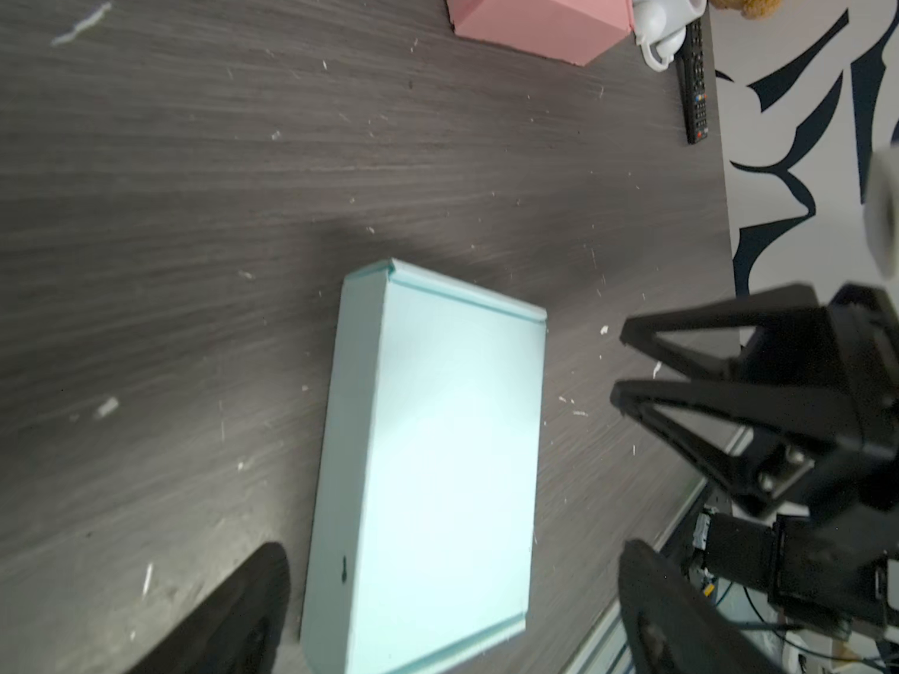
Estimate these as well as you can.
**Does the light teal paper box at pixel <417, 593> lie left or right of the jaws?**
Left

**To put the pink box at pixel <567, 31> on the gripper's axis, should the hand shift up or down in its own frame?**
Up

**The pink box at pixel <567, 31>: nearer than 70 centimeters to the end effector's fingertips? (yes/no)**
Yes

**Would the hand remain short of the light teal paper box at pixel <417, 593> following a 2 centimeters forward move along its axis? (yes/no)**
Yes

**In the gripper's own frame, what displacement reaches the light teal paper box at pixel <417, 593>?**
1.1 centimeters left, 6.3 centimeters down and 3.4 centimeters forward

